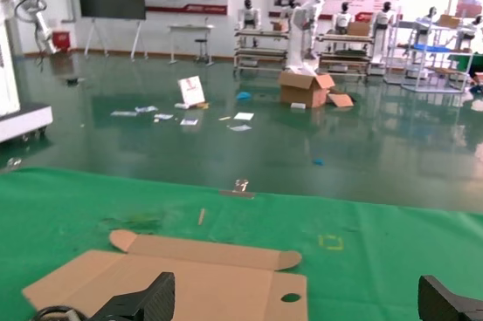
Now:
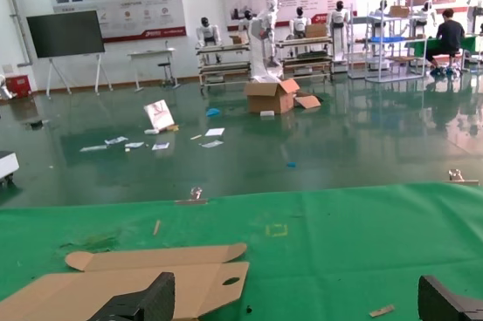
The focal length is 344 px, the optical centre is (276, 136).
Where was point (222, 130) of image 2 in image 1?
[251, 115]
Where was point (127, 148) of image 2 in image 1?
[157, 119]
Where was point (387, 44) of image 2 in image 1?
[429, 54]
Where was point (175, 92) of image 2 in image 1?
[208, 69]
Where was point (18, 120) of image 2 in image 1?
[56, 75]
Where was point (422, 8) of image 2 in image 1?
[473, 21]
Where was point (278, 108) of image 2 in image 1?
[309, 102]
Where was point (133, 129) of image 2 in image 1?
[163, 100]
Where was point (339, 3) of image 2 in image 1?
[386, 3]
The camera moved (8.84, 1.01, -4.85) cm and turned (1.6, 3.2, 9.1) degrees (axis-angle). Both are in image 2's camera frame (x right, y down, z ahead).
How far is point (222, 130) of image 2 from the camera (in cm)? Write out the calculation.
Match in image 1: (251, 115)
Lens distortion: small
With the camera's turn undone = (251, 115) rotated by (-1.6, -3.2, -9.1) degrees = (229, 130)
Shift in x = 229 − 222 = 7 px, too small to triangulate
Depth by eye ≈ 408.6 cm
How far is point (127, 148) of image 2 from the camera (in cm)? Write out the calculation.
Match in image 1: (157, 119)
Lens distortion: small
With the camera's turn undone = (157, 119) rotated by (-1.6, -3.2, -9.1) degrees = (135, 149)
Shift in x = 135 − 127 = 8 px, too small to triangulate
Depth by eye ≈ 364.4 cm
